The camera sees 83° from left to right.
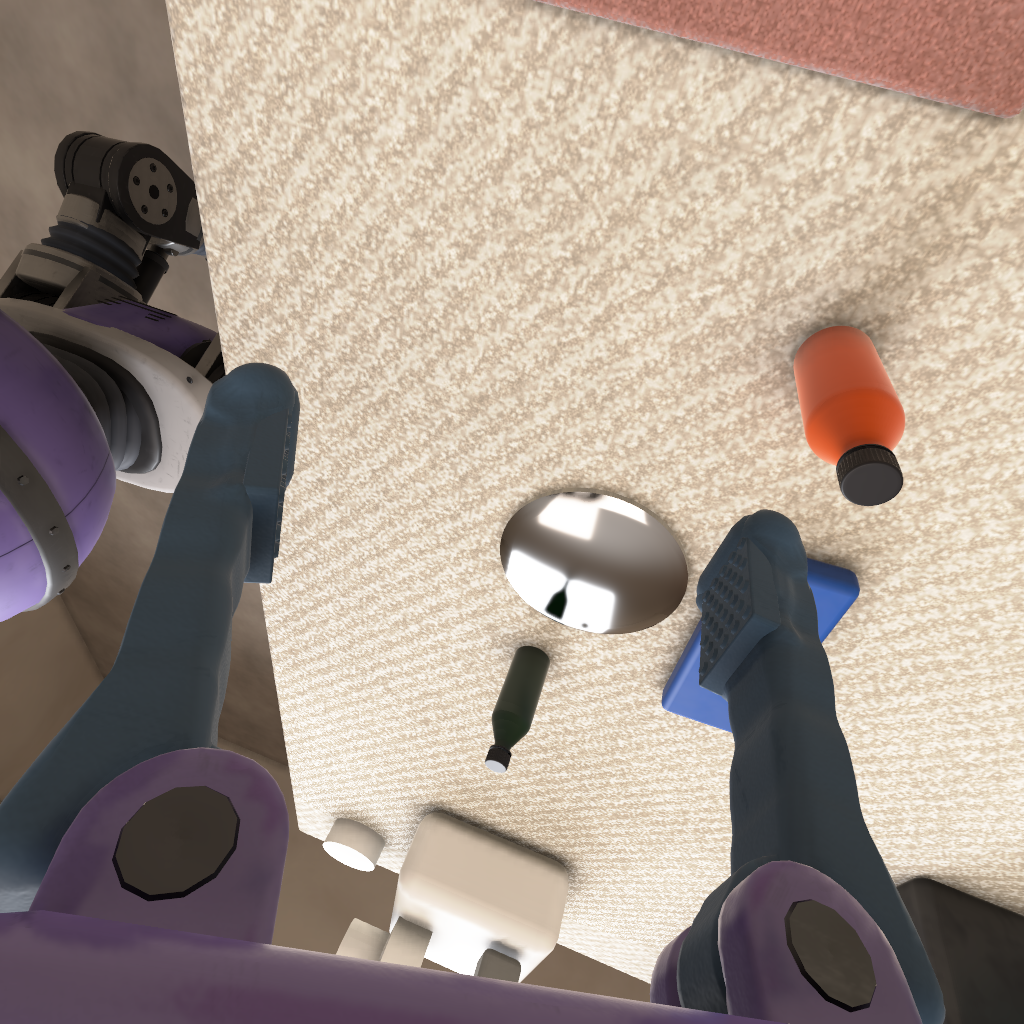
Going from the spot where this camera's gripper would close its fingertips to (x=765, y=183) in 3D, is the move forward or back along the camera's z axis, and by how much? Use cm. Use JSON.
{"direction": "forward", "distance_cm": 17.6}

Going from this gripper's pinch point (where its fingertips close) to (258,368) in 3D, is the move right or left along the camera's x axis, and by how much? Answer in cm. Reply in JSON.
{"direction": "left", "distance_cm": 5.1}

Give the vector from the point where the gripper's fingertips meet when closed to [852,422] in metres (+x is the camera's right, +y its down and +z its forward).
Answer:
(0.159, -0.037, 0.134)

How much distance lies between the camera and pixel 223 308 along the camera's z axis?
0.470 metres

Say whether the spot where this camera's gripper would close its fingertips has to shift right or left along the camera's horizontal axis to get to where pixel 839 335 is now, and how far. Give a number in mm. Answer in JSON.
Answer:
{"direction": "right", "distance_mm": 187}

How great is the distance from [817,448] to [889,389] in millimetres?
42

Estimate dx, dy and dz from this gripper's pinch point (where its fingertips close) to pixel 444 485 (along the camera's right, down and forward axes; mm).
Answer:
(-62, -19, 379)

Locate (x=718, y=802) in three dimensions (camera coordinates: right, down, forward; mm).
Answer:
(249, 351, 690)

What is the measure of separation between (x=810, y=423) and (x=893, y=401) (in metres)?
0.036

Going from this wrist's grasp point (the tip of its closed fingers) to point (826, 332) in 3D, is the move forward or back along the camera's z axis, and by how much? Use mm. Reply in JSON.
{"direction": "forward", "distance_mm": 202}

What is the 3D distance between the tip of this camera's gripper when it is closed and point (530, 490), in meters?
0.353

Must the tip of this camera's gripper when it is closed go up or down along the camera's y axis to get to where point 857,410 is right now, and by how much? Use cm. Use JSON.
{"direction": "up", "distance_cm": 4.3}

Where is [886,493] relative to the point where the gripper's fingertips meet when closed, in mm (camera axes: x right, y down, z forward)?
(163, -3, 115)

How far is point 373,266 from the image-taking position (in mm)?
409

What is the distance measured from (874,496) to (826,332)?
0.133m

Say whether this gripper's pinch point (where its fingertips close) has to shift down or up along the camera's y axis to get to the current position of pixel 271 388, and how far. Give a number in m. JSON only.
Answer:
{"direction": "up", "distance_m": 0.019}

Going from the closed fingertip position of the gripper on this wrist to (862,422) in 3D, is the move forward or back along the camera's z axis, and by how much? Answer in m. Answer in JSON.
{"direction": "forward", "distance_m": 0.131}

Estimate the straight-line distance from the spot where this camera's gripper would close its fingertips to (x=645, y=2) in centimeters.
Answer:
28.5

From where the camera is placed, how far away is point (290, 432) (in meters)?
0.119

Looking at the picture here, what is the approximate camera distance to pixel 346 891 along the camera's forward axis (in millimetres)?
2653
